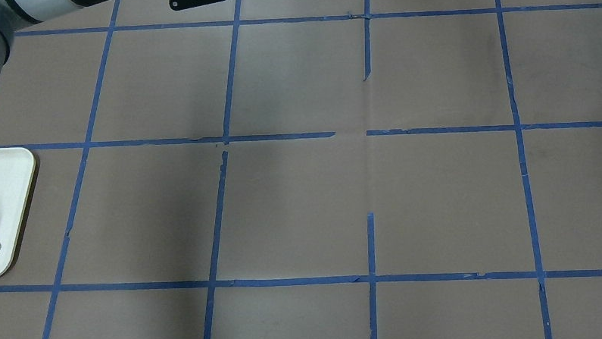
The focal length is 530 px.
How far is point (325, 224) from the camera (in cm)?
82.5
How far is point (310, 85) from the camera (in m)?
0.934
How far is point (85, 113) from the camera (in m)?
0.934
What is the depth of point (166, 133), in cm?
90.6
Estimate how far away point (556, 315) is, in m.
0.749
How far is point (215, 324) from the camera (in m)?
0.771
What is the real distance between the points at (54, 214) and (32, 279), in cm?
10.4
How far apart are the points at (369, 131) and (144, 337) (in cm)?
46.2
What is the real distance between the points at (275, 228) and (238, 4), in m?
0.446
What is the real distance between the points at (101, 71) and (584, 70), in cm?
86.1
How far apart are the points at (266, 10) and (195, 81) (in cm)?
18.8
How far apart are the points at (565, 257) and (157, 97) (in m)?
0.724
